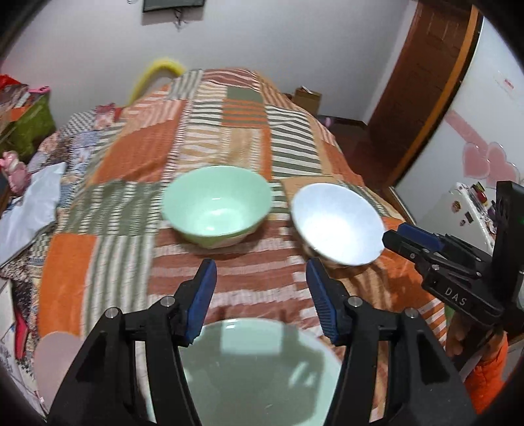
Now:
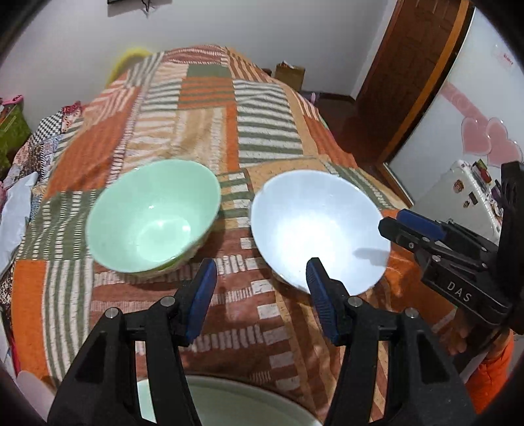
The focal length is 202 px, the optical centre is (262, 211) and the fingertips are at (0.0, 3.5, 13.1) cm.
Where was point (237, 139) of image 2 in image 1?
[271, 156]
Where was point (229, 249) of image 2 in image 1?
[272, 234]
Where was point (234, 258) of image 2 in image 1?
[276, 240]
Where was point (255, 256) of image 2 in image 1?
[291, 239]
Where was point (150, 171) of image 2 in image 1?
[210, 172]
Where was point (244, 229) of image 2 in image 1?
[283, 221]
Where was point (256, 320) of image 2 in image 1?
[291, 282]
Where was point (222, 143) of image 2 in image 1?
[260, 158]
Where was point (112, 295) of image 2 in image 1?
[174, 263]
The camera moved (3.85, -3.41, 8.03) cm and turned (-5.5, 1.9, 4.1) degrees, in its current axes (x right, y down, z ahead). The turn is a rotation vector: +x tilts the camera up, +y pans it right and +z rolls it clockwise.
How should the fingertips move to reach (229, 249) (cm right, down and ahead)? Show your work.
In image 1: (272, 234)
Lens distortion: small
Corrected for the turn = (272, 234) rotated by (5.5, -1.9, -4.1) degrees = (266, 214)
Parallax in x = 266 - 229 = 37 px
Pixels from centre = 266 - 262 = 4 px
Depth = (focal length * move right - pixels from centre * move ahead) / parallax = (202 * 3.85 - 4 * 8.03) / 37 = (777.7 - 32.12) / 37 = 745.58 / 37 = 20.2 cm
Right of the camera = (x - centre x) * depth / focal length = (229 - 262) * 20.2 / 202 = -3.3 cm
Down from the camera = (y - centre y) * depth / focal length = (249 - 211) * 20.2 / 202 = 3.8 cm
Offset = (right, down, depth) - fingertips = (-3.3, 3.8, 20.2) - (0.0, 3.5, 13.1) = (-3.3, 0.3, 7.1) cm
If I closed now, would that point be between the fingertips? no
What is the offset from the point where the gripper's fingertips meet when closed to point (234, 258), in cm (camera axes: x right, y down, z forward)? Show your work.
In image 1: (276, 240)
Lens distortion: small
Corrected for the turn = (276, 240) rotated by (5.5, -1.9, -4.1) degrees = (271, 220)
Parallax in y = 220 - 258 = -38 px
Pixels from centre = 220 - 211 = 9 px
Depth = (focal length * move down - pixels from centre * move ahead) / parallax = (202 * (-3.41) - 9 * 8.03) / (-38) = (-688.82 - 72.27) / (-38) = -761.09 / (-38) = 20.0 cm
Right of the camera = (x - centre x) * depth / focal length = (234 - 262) * 20.0 / 202 = -2.8 cm
Down from the camera = (y - centre y) * depth / focal length = (258 - 211) * 20.0 / 202 = 4.7 cm
Offset = (right, down, depth) - fingertips = (-2.8, 4.7, 20.0) - (0.0, 3.5, 13.1) = (-2.8, 1.2, 6.9) cm
If I closed now, would that point be between the fingertips? no
